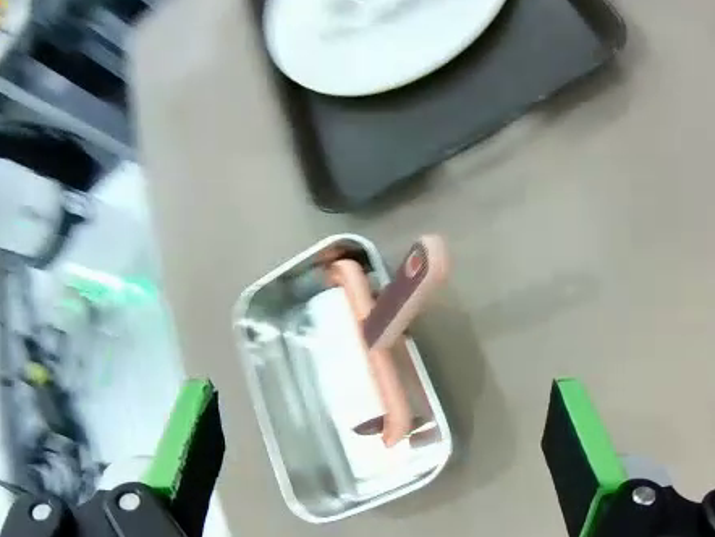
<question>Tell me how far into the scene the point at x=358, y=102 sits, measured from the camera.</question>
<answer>Along the camera's viewing axis, the point at x=358, y=102 is 20.0 inches out.</answer>
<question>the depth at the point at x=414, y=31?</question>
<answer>The point at x=414, y=31 lies at roughly 18.9 inches from the camera.</answer>
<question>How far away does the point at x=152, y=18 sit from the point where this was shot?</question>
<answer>From the viewpoint of this photo, the point at x=152, y=18 is 29.3 inches away.</answer>
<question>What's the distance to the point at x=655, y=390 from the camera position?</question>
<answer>The point at x=655, y=390 is at a depth of 13.1 inches.</answer>
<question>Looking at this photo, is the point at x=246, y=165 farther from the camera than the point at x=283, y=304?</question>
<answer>Yes</answer>
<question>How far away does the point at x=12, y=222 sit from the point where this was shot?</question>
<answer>The point at x=12, y=222 lies at roughly 25.9 inches from the camera.</answer>
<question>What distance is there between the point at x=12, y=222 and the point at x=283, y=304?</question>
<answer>The estimated distance from the point at x=283, y=304 to the point at x=12, y=222 is 17.2 inches.</answer>
